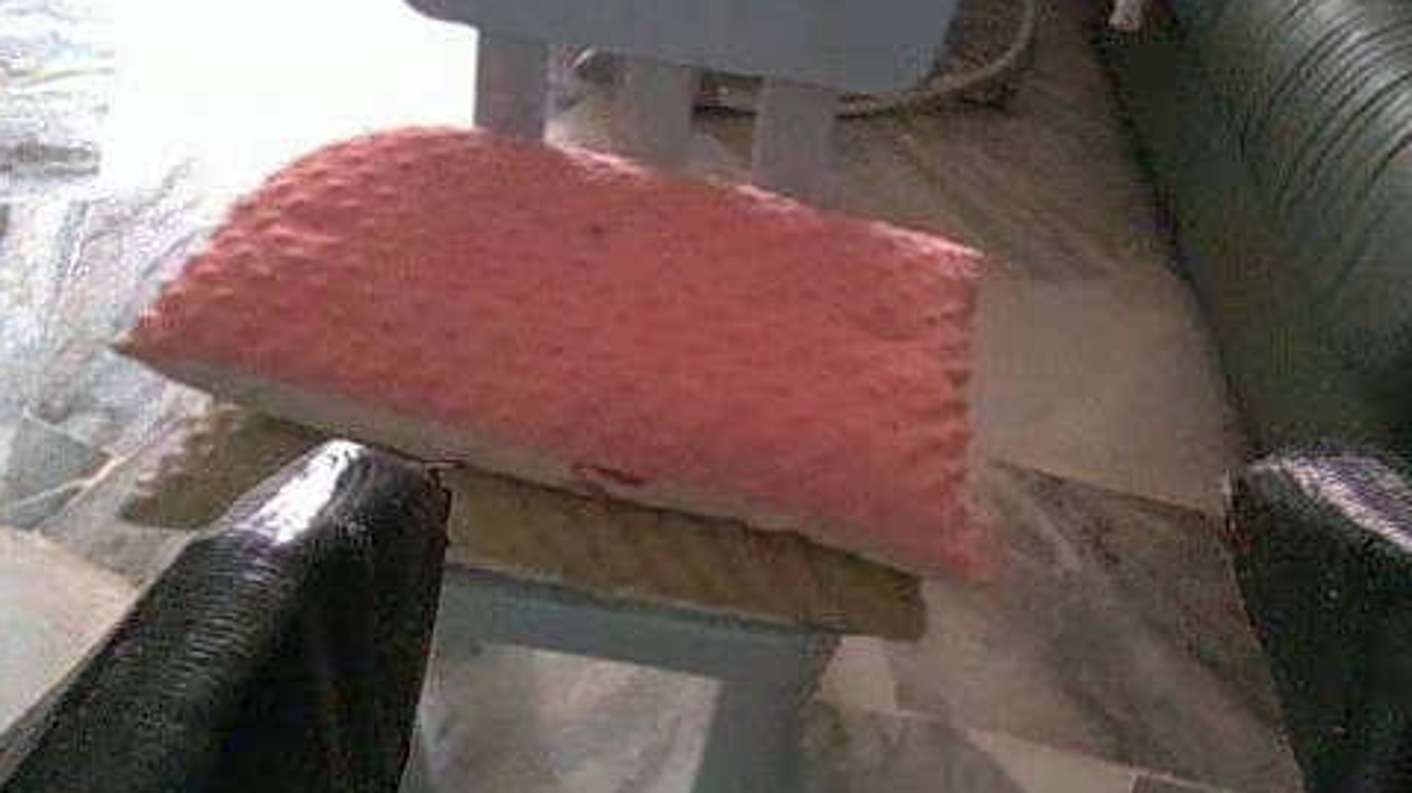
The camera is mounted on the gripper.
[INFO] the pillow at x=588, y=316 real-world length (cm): 40.7
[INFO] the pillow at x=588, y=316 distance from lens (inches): 23.7
